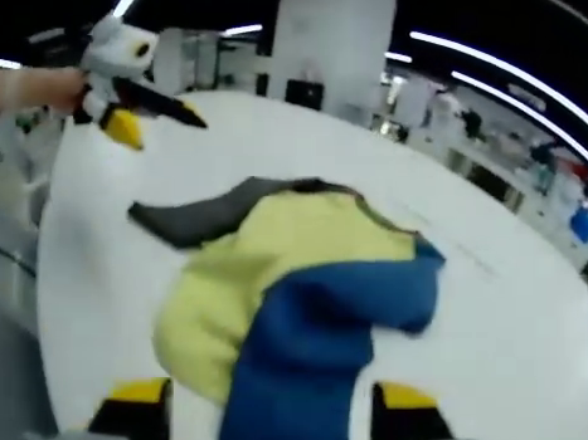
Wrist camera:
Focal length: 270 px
What's the distance to the surface at (203, 318) from the camera position? [inches]

6.9 inches

Can you tell me which is farther away, the surface at (392, 76) or the surface at (150, 97)?

the surface at (392, 76)

How far is the surface at (81, 284) from me, looking through this camera? [inches]

7.6 inches

The surface at (242, 253) is how far from the camera? [inches]

8.8 inches

depth from camera for the surface at (443, 164)
[inches]

81.0 inches

